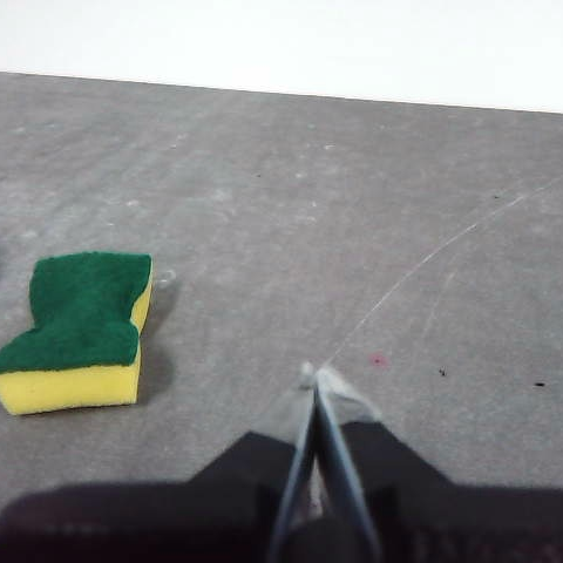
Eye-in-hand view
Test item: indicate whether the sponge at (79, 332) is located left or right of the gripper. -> left
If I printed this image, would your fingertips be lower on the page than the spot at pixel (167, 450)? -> no
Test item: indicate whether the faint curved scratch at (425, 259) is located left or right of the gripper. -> right
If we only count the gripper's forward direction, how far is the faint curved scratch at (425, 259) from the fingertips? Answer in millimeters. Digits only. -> 262
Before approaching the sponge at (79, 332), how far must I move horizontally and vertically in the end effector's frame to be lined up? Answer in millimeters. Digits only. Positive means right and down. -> (-119, 49)
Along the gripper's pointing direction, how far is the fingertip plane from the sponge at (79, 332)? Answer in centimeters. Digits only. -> 12.4
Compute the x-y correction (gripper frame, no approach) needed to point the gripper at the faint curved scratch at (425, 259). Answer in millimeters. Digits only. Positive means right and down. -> (83, 57)
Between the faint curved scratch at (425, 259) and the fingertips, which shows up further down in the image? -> the fingertips
